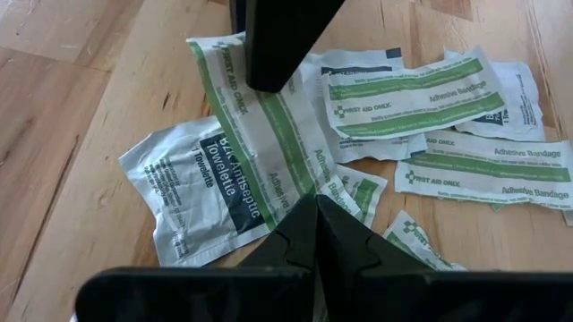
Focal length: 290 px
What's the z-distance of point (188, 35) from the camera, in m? 0.104 meters
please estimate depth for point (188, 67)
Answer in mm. 100 millimeters
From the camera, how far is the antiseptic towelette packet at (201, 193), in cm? 8.6 centimeters
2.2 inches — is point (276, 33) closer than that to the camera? no
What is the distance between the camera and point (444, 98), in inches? 4.9 inches
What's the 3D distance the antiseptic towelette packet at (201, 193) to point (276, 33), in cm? 5.2 centimeters
